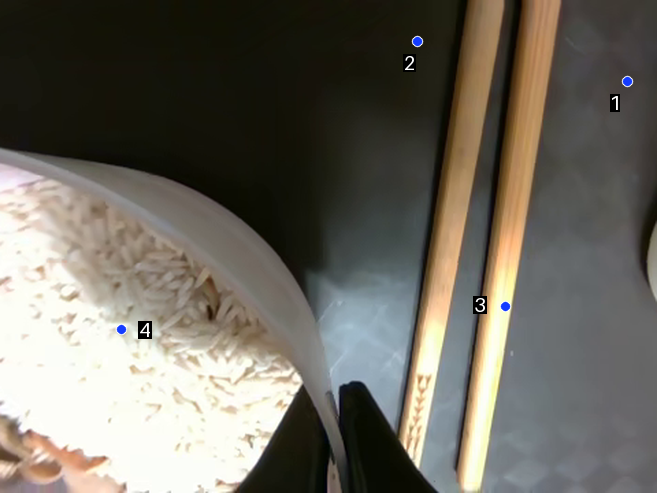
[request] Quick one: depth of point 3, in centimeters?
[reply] 12.1 cm
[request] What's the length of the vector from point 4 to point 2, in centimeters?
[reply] 9.9 cm
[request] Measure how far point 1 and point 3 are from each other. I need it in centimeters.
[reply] 6.2 cm
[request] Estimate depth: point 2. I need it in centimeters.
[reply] 9.9 cm
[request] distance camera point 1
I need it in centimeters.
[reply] 10.5 cm
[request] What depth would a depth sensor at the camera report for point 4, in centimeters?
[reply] 11.2 cm
